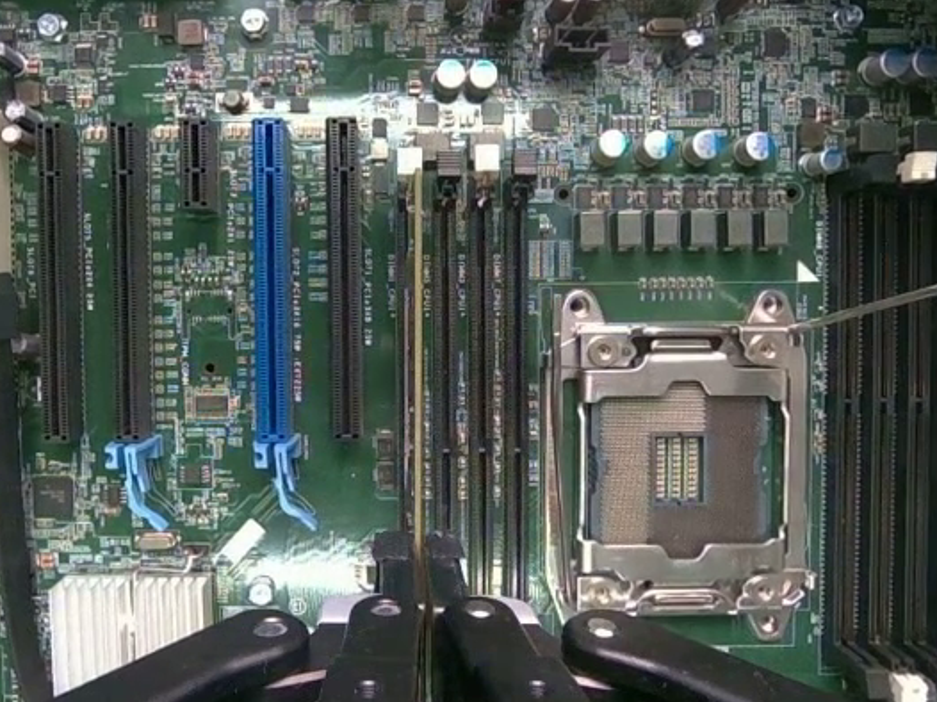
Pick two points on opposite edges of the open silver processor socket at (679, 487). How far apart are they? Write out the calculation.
Real size ≈ 8.3 cm
Opposite edges: (677, 325), (681, 614)
Apparent size = √((681 - 677)² + (614 - 325)²) = 289 px
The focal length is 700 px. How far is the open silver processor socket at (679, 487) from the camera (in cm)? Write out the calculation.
Depth = focal length × real size / apparent size = 700 × 8.3 / 289 = 20.1 cm
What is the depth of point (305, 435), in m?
0.205
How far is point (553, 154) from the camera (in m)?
0.203
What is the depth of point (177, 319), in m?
0.204
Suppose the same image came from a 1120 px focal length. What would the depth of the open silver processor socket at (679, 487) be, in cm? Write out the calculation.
Depth = focal length × real size / apparent size = 1120 × 8.3 / 289 = 32.2 cm
